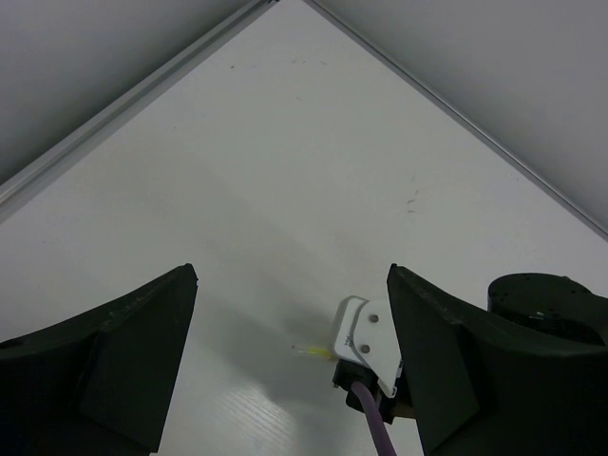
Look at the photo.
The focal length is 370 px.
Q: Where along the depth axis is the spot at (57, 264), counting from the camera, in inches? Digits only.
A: 13.8
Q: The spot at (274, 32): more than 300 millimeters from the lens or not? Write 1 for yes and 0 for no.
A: 1
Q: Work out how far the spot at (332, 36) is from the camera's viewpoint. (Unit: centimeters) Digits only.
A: 62.4
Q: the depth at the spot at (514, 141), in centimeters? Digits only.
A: 69.9
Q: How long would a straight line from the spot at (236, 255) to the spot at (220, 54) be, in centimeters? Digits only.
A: 29.8
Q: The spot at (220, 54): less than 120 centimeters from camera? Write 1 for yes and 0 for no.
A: 1
